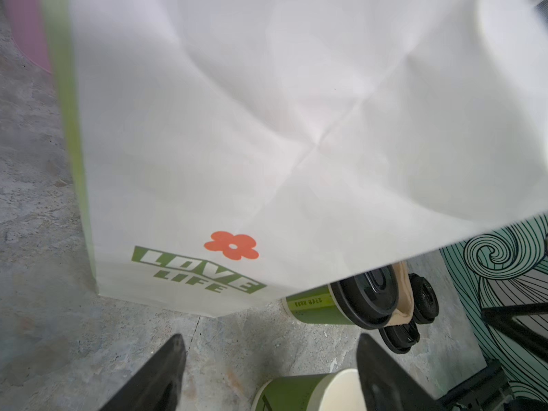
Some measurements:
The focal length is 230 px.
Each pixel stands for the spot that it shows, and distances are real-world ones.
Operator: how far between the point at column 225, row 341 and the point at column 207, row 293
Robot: 107 millimeters
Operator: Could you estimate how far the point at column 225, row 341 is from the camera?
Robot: 239 millimeters
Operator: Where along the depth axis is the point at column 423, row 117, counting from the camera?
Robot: 49 millimeters
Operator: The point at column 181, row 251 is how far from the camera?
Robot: 113 millimeters
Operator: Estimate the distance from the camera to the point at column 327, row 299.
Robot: 226 millimeters
